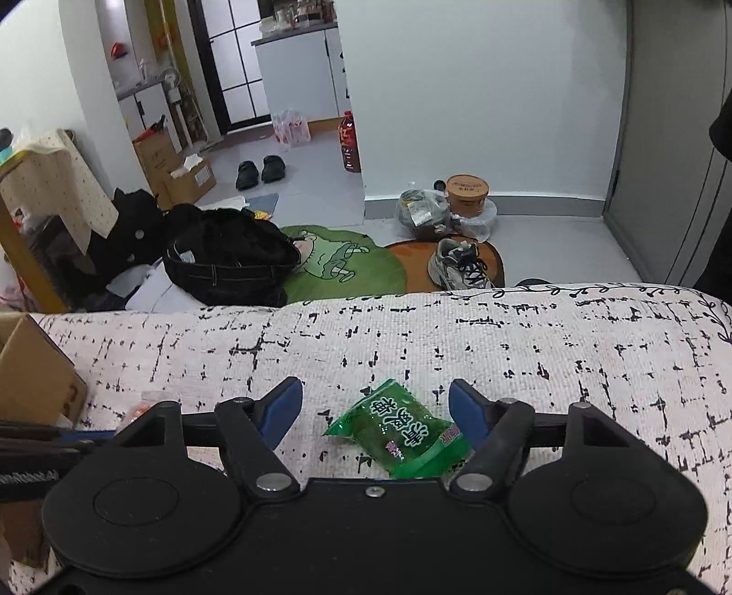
Does the green snack packet at x=403, y=433 lie farther from the camera than the spot at pixel x=401, y=565? Answer yes or no.
Answer:
yes
Does the spot at pixel x=332, y=70 lie farther from the camera than the spot at pixel x=331, y=375? Answer yes or no.
Answer:
yes
Does the spot at pixel x=210, y=174 lie farther from the camera than the spot at pixel x=224, y=256? Answer yes or no.
Answer:
yes
Does the spot at pixel x=578, y=72 lie farther from the camera than the spot at pixel x=171, y=56? Answer yes or no.
Answer:
no
Estimate the real-world distance between the green snack packet at x=403, y=433 and the spot at pixel x=224, y=256. I need it in centimetres. Round it. Leave out the unit.
Answer:
87
Give the 3D distance separating the spot at pixel x=578, y=72 and the spot at pixel x=210, y=174. I need it in centimetres. Round it. Leave out the unit.
Answer:
181
Find the distance between the spot at pixel x=332, y=70 and the spot at pixel x=171, y=56. I need it in centimetres. Round it. Leave out the unit.
Answer:
159
